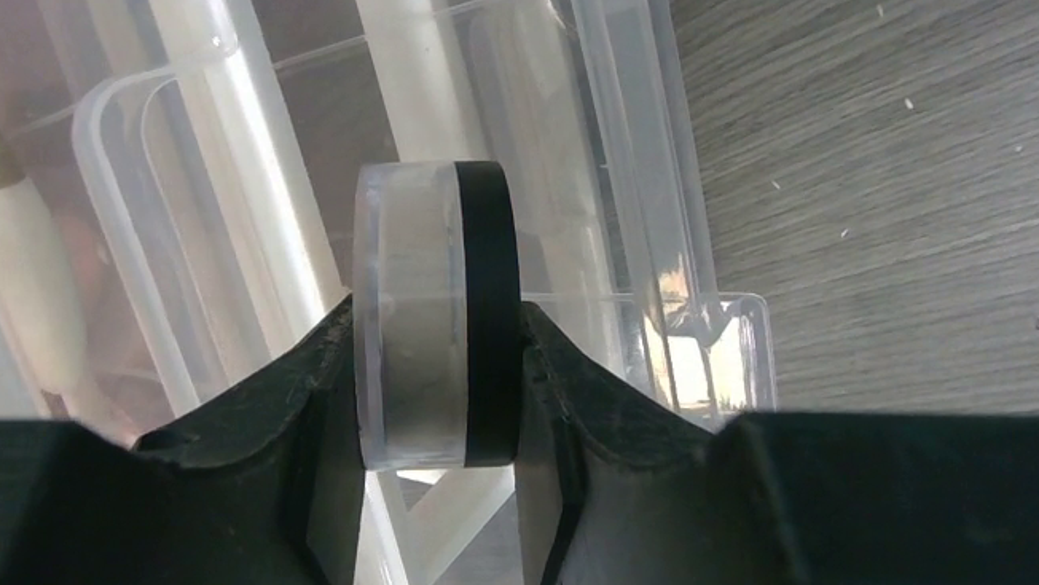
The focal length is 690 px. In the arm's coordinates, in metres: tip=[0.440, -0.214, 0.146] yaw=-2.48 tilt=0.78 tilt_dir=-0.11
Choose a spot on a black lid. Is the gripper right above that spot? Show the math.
Black lid: pixel (491, 316)
Spot straight below the gripper: (647, 174)
Gap right in the picture ≈ 0.025 m (measured in the arm's xy plane; from this camera angle, the point appears left of the landing spot)
Gap up in the picture ≈ 0.012 m (measured in the arm's xy plane; from this camera angle, the point appears below the landing spot)
Picture right, in the arm's axes = (cos(yaw), sin(yaw)) = (cos(-2.48), sin(-2.48)) = (-0.789, -0.614)
Picture up, in the arm's axes = (-sin(yaw), cos(yaw)) = (0.614, -0.789)
Move = gap right · picture right + gap up · picture up = 0.025 · (-0.789, -0.614) + 0.012 · (0.614, -0.789) = (-0.012, -0.025) m
Goal = tip + move = (0.440, -0.214) + (-0.012, -0.025) = (0.428, -0.239) m
Length of the move = √((-0.012)² + (-0.025)²) = 0.028 m
Lined up (within 0.02 m)? 0.028 ≥ 0.02, so no
